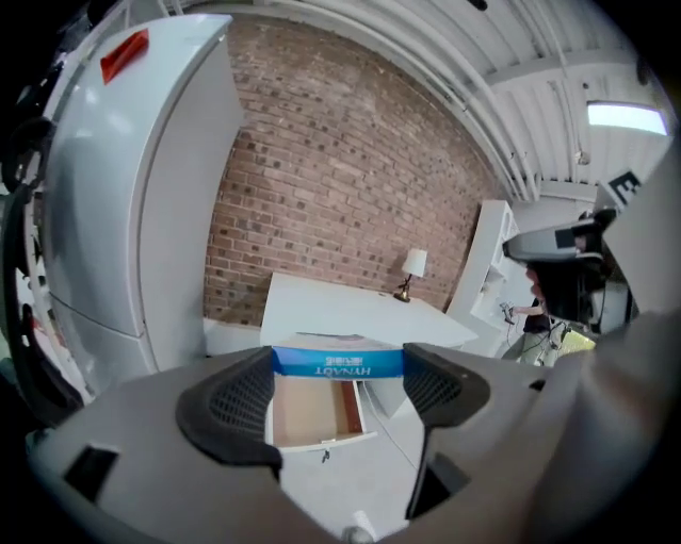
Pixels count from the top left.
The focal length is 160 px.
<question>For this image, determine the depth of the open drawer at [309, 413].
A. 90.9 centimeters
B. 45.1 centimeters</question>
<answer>B</answer>
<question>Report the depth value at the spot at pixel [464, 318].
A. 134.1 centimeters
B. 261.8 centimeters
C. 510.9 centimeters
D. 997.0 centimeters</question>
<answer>A</answer>
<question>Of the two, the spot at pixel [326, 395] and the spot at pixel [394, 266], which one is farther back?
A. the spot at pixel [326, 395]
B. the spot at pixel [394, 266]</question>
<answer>B</answer>
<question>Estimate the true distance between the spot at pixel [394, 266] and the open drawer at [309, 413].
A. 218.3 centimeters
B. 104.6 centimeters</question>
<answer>B</answer>
